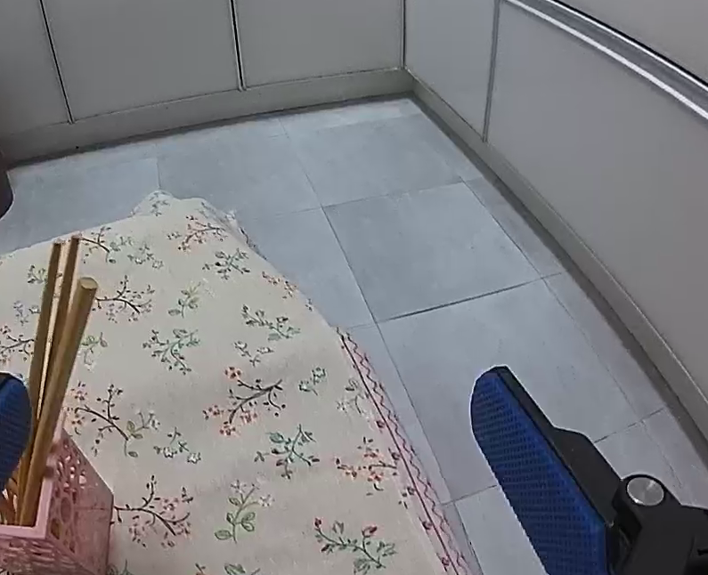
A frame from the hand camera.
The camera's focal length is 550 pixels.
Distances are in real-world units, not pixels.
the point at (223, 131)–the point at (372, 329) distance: 68 centimetres.
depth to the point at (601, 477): 8 centimetres.
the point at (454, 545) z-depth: 33 centimetres.
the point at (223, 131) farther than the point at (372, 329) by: 41 centimetres.
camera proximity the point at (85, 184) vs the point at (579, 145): The point at (579, 145).
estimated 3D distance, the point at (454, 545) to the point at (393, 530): 5 centimetres.
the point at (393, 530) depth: 32 centimetres.
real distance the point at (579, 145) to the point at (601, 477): 77 centimetres.
